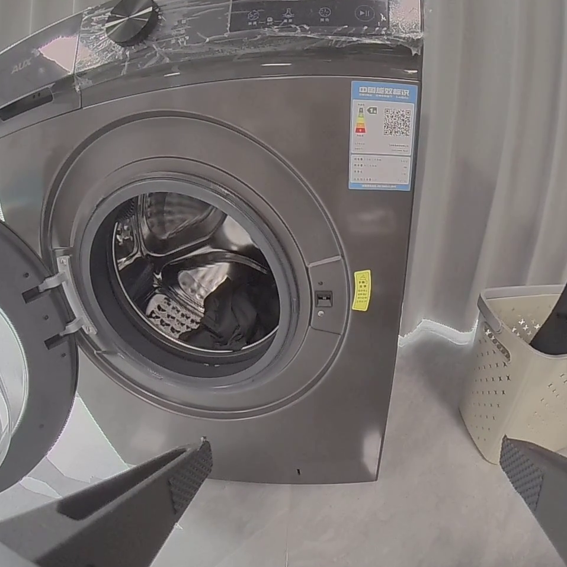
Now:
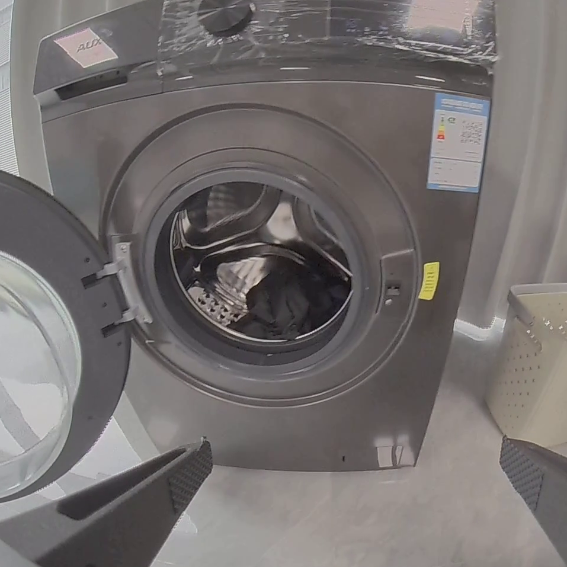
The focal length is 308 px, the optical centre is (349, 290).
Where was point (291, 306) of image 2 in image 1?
[237, 315]
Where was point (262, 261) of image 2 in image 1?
[219, 267]
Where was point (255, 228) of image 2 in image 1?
[210, 234]
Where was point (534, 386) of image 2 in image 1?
[504, 398]
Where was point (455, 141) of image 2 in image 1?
[378, 133]
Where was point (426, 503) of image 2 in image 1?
[388, 519]
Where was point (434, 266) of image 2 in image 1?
[365, 275]
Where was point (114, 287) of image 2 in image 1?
[56, 299]
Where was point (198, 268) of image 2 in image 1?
[159, 275]
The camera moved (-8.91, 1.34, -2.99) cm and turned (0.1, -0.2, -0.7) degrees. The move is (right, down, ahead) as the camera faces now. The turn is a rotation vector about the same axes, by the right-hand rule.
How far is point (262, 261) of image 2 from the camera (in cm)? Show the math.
Same point in image 1: (219, 267)
Lens distortion: too large to triangulate
Estimated depth: about 70.1 cm
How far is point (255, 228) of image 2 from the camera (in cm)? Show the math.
Same point in image 1: (210, 234)
Lens distortion: too large to triangulate
Estimated depth: about 65.9 cm
